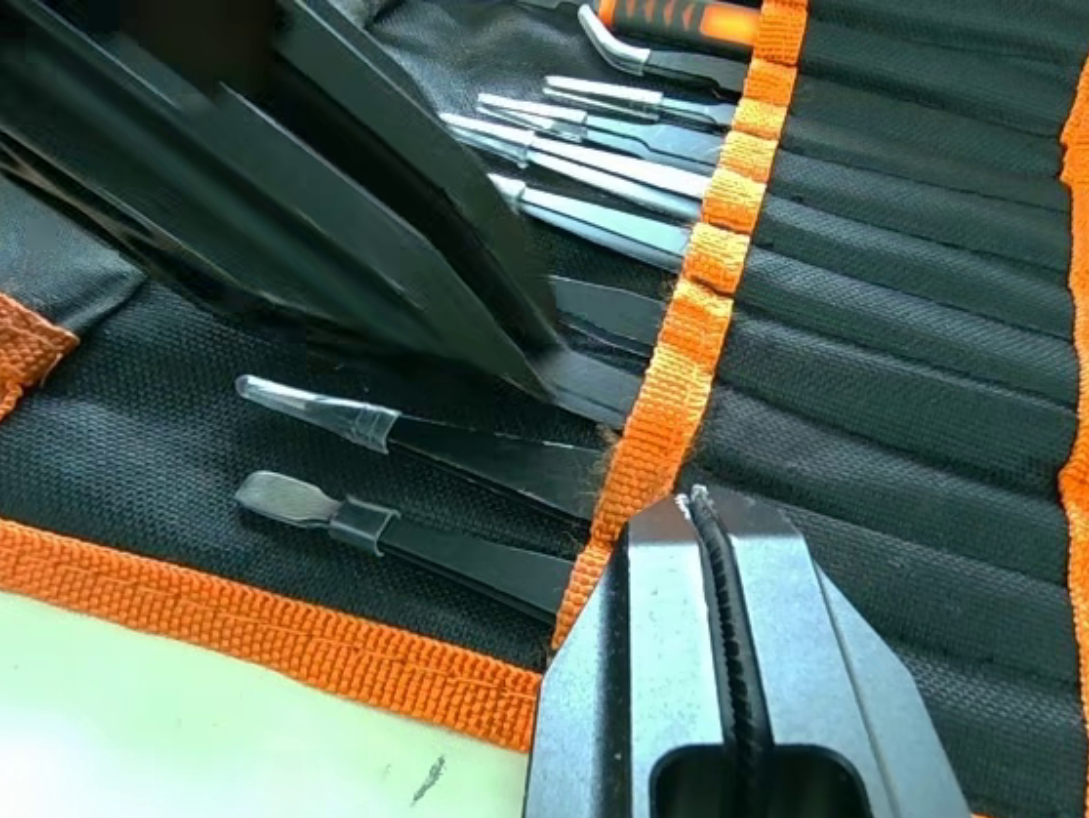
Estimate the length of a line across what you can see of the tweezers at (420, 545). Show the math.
Actual size ≈ 4.8 cm
Edges: (242, 486), (562, 593)
Size in pixels = √((562 − 242)² + (593 − 486)²) = 337 px
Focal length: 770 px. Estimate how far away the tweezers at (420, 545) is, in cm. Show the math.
Distance from the camera = focal length × actual size / size in pixels = 770 × 4.8 / 337 = 11.0 cm
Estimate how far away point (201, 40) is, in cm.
8.8
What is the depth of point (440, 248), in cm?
11.0
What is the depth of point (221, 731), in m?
0.097
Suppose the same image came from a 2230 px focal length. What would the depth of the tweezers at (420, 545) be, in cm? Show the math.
Distance from the camera = focal length × actual size / size in pixels = 2230 × 4.8 / 337 = 31.8 cm
